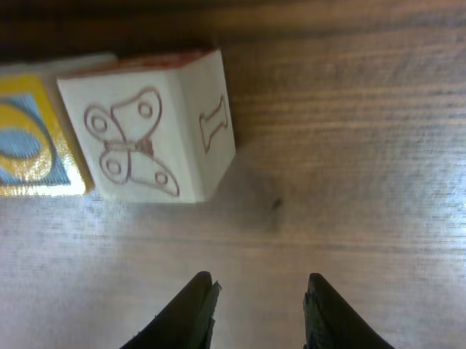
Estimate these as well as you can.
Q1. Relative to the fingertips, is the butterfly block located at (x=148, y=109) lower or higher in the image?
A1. higher

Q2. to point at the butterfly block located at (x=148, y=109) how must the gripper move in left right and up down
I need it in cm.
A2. left by 2.2 centimeters; up by 5.6 centimeters

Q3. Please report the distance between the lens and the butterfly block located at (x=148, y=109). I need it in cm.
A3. about 6.6 centimeters

